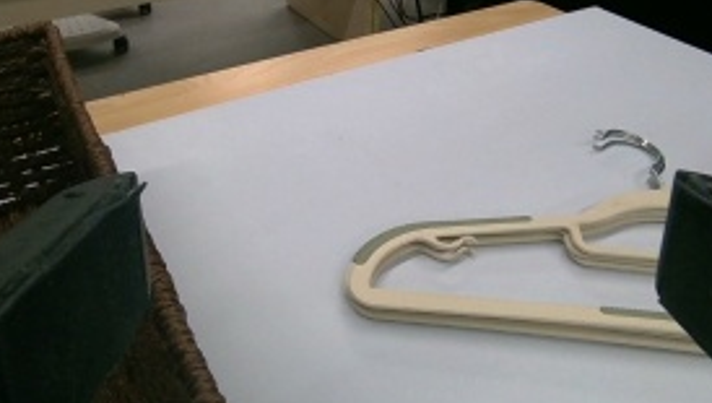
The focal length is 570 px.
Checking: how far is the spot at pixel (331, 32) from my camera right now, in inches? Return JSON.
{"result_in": 79.9}
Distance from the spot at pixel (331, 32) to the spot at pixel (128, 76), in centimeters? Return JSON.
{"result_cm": 72.8}
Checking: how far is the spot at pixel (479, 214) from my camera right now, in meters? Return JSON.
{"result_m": 0.389}
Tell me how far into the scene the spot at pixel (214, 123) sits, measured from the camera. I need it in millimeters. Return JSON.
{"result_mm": 462}
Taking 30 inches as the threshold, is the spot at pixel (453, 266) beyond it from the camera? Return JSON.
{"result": false}
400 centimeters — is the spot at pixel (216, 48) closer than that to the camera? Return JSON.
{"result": true}
